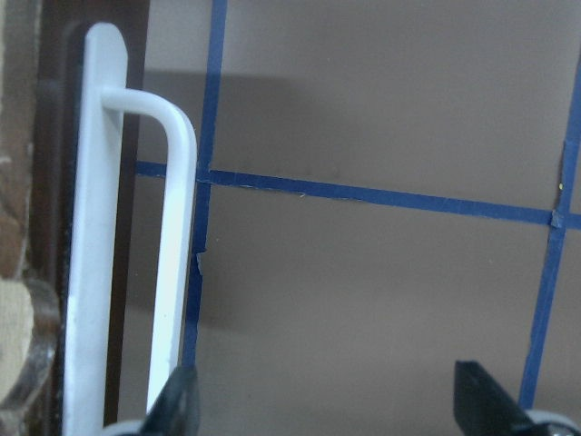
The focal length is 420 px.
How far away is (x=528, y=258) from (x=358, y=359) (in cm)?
13.3

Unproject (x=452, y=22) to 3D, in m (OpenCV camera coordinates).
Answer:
(0.100, -0.124, 0.268)

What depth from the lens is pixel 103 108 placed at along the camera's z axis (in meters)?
0.140

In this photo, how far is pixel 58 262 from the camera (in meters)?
0.131

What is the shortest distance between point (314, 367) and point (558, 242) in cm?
18.4

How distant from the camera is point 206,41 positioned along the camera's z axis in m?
0.283

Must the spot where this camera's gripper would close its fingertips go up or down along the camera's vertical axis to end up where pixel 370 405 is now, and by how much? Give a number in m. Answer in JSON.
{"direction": "down", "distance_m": 0.074}

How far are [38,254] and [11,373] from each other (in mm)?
108

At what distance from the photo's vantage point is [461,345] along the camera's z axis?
28.6 centimetres

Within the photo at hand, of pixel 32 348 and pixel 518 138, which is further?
pixel 518 138

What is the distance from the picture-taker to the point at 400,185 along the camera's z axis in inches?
11.04

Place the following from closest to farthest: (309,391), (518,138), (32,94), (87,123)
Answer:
(32,94) < (87,123) < (518,138) < (309,391)

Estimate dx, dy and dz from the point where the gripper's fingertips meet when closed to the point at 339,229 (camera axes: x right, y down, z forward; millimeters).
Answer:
(19, -51, 127)

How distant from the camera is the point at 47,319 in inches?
5.34

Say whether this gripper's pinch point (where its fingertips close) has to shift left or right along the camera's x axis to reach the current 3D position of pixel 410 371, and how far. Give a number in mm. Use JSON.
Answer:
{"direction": "right", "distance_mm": 69}

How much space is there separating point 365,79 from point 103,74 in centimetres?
18.2

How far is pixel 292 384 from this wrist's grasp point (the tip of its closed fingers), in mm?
153

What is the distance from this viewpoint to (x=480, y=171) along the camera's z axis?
0.275 metres

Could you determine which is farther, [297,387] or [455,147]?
[297,387]

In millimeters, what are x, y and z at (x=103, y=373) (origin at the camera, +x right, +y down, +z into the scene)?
(-72, 60, 157)

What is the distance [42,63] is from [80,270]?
6.5 cm

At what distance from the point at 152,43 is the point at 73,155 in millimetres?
186

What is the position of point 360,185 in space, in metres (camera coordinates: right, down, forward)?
(0.044, -0.020, 0.283)

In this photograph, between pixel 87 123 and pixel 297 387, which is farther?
pixel 297 387

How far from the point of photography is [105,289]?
0.151 meters

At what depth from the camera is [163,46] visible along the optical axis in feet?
0.939

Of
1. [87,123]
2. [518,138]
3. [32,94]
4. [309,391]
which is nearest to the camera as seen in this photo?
[32,94]
